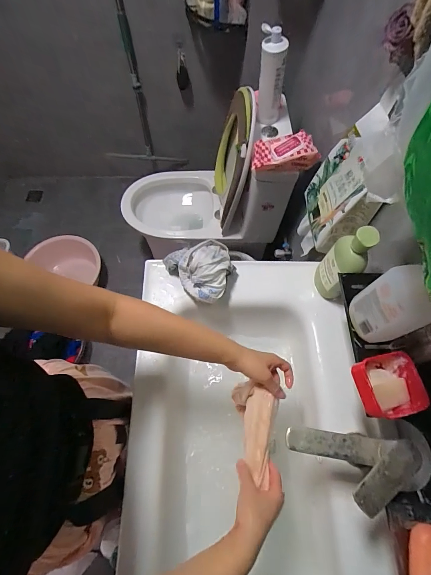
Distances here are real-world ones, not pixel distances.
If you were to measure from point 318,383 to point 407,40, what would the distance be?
2.135 feet

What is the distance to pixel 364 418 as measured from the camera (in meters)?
0.619

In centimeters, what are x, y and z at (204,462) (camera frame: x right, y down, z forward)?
(-2.4, 37.9, 62.7)

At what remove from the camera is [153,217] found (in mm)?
1475

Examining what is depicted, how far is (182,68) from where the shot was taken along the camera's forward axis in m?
1.364

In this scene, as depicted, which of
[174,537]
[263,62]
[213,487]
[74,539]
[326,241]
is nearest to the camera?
[74,539]

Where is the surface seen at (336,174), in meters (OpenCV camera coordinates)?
(0.278, -0.260, 0.671)

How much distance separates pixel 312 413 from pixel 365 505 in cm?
29.7

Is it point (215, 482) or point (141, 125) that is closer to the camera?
point (215, 482)

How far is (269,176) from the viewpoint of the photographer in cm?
90.8

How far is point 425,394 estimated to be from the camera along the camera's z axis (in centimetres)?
42.6

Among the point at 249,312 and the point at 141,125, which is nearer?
the point at 249,312

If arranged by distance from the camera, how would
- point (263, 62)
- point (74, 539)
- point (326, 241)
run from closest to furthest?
point (74, 539) → point (326, 241) → point (263, 62)

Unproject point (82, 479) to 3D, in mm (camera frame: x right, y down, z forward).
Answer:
(-193, 279, 419)

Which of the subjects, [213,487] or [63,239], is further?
[63,239]

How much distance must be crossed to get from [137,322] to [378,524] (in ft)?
1.743

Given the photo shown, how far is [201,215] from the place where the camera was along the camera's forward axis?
56.72 inches

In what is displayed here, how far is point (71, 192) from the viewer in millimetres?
1676

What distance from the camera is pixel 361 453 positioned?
0.434 metres

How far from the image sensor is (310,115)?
102.1 centimetres

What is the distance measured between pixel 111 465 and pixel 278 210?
3.061ft

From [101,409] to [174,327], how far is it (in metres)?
0.175

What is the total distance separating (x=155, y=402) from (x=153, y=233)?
78.9 cm
